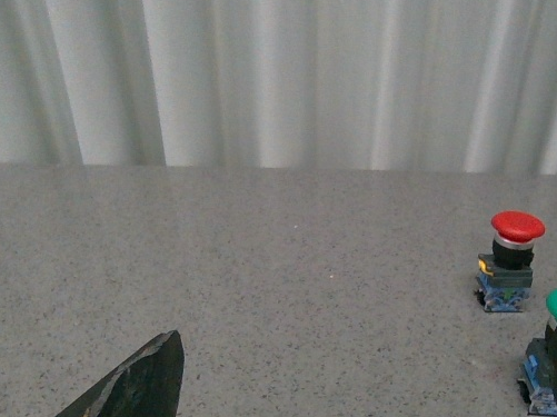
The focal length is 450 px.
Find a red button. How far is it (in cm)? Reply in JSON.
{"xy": [519, 227], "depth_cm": 32.7}
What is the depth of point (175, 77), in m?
0.60
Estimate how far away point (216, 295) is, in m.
0.38
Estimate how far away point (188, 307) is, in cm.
36.1
